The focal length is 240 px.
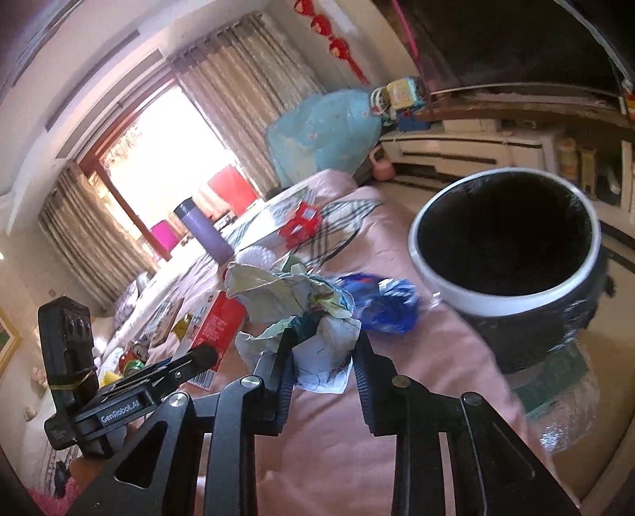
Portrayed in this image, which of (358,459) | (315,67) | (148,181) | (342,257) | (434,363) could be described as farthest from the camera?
(148,181)

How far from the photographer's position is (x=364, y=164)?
4.882 ft

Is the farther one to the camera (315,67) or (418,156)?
(315,67)

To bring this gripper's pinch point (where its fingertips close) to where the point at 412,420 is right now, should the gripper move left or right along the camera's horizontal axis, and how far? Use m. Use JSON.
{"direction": "right", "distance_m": 0.026}

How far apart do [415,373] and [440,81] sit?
1344mm

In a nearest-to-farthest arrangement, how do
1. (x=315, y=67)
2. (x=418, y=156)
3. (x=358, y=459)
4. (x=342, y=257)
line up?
(x=358, y=459) < (x=342, y=257) < (x=418, y=156) < (x=315, y=67)

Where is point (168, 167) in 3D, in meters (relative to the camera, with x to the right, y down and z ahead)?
(-1.700, -1.165, 2.140)

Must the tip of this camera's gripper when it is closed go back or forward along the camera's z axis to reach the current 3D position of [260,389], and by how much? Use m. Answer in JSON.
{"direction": "back", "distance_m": 0.054}

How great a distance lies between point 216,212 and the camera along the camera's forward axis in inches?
115.72

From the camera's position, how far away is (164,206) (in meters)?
2.338

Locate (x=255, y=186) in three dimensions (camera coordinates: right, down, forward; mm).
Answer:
(-604, -792, 2102)

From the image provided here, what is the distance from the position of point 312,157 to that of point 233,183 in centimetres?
161.8

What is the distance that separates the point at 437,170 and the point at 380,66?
837 mm

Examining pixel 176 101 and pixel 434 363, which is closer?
pixel 434 363

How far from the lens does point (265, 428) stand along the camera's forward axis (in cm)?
6.5

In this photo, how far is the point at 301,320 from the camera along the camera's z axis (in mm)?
125

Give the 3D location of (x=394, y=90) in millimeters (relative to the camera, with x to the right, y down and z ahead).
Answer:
(413, -1023, 1052)

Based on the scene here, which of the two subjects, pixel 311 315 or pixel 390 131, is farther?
pixel 390 131

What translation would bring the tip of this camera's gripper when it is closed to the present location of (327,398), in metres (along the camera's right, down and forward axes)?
(0.003, 0.056, 0.034)

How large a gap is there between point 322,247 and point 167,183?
9.012 feet

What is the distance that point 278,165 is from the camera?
194.7 cm

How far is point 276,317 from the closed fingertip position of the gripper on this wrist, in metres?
0.028

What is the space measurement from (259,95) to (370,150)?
120.9 cm

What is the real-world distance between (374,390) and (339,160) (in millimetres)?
1574

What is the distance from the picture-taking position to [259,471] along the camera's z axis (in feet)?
0.450

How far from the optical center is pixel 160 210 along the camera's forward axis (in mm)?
2336

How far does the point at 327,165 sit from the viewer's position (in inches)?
57.70
